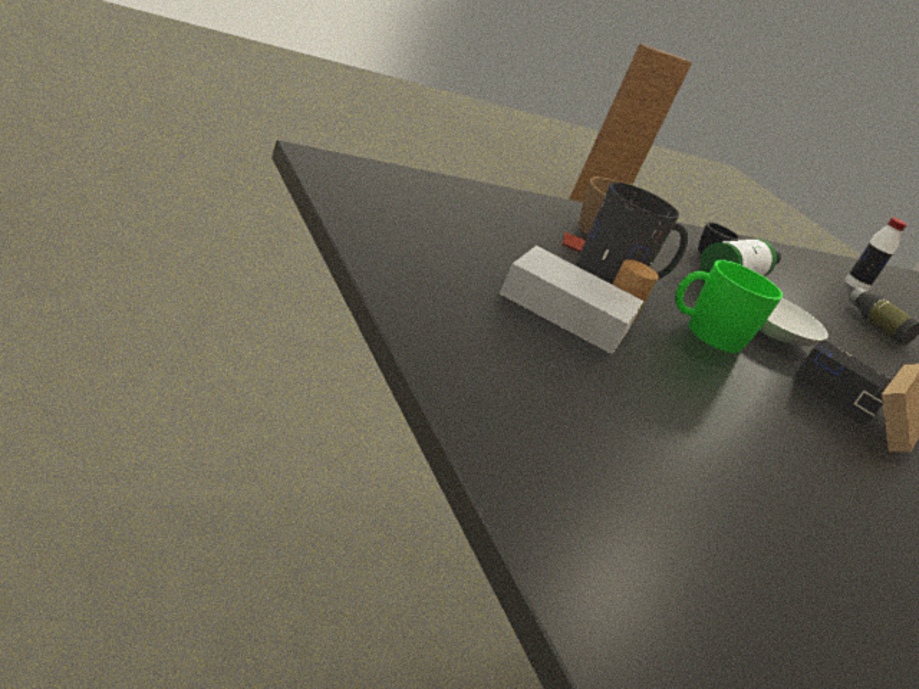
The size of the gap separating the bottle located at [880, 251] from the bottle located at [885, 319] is 12.4 cm.
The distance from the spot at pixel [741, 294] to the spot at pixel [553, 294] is 25.6 cm.
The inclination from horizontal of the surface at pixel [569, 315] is 90°.
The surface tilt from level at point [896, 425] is 90°.
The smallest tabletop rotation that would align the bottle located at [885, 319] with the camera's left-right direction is 61°.
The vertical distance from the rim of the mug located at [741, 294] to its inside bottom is 8.7 cm.
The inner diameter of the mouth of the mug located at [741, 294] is 8.8 cm.
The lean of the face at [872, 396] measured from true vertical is 0°.
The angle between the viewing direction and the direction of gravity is 62°.
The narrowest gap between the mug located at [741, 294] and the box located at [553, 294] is 9.2 cm.
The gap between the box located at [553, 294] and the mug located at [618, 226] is 5.5 cm.
